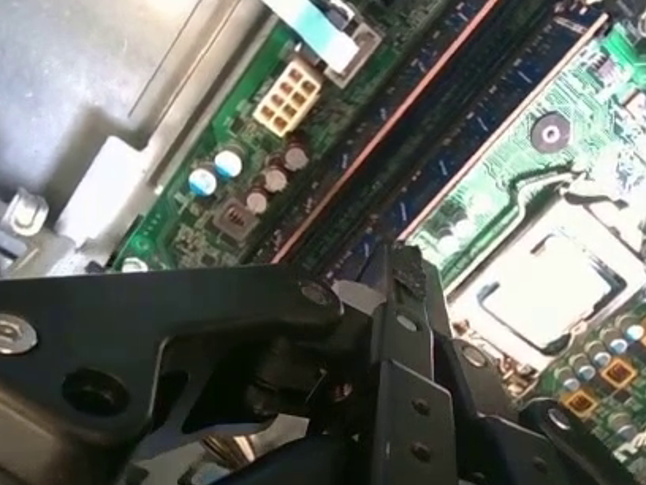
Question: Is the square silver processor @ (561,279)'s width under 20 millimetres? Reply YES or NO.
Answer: NO

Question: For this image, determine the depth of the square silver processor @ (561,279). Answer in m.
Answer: 0.208 metres

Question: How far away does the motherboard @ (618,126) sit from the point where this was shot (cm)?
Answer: 18.7 centimetres

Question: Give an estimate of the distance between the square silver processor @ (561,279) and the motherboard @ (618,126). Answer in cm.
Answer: 5.1 centimetres

